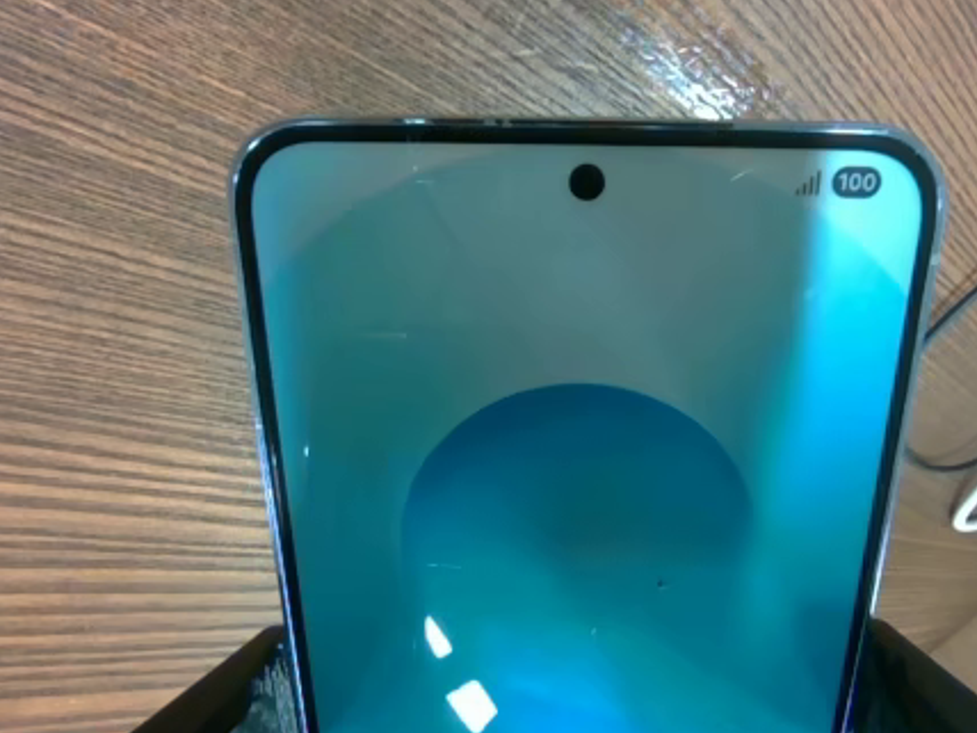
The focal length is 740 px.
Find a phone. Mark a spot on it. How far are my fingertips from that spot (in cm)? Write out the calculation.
Where the fingertips would meet: pixel (564, 665), depth ~ 9.5 cm
Phone: pixel (583, 311), depth ~ 7.5 cm
Forward = object depth - fingertip depth = 7.5 - 9.5 = -2.0 cm
Right of the fingertips ~ 0.2 cm
Down from the fingertips ~ -4.3 cm
Distance = sqrt(forward**2 + right**2 + down**2) = sqrt((-2.0)**2 + 0.2**2 + (-4.3)**2) = 4.7 cm
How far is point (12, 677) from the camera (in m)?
0.186
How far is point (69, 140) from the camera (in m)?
0.115
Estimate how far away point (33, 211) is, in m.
0.119
